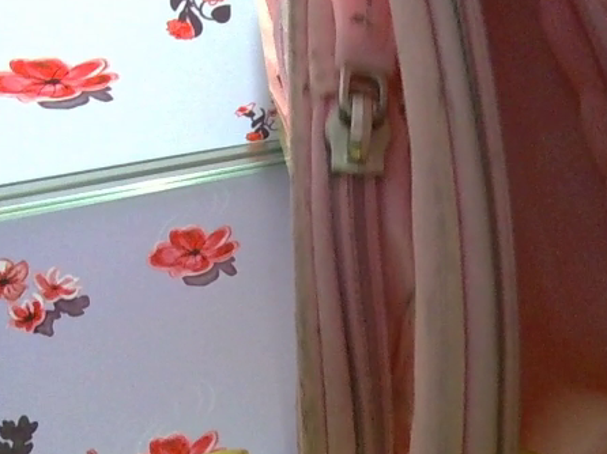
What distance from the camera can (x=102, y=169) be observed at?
738 mm

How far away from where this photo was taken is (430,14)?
0.226 ft

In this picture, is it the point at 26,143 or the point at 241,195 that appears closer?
the point at 26,143

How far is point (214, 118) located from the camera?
688 millimetres

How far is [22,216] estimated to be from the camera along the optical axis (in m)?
0.732

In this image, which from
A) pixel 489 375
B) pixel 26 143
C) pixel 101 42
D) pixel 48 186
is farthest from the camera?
pixel 48 186

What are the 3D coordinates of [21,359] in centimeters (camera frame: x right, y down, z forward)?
(-34.9, 16.5, 67.2)

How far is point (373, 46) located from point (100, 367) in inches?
27.01

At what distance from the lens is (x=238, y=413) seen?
26.61 inches

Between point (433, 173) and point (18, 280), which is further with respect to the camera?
point (18, 280)

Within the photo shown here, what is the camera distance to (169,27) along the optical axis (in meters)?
0.523

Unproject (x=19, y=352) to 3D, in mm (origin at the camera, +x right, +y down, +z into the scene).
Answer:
(-351, 157, 675)

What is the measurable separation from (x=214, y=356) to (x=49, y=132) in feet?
1.089

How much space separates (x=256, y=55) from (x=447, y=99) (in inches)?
21.70

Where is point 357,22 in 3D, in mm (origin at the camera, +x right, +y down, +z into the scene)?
(8, -31, 81)

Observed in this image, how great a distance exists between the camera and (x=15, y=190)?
718 millimetres

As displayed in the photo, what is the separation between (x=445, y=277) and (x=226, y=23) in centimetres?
51.7

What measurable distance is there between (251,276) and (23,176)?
31.4 cm

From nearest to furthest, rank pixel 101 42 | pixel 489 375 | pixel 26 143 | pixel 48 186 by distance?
pixel 489 375 → pixel 101 42 → pixel 26 143 → pixel 48 186

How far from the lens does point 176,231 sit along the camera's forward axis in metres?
0.748

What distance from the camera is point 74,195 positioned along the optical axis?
0.733 m

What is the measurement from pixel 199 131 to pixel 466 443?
0.677 m

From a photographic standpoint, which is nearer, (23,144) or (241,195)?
(23,144)
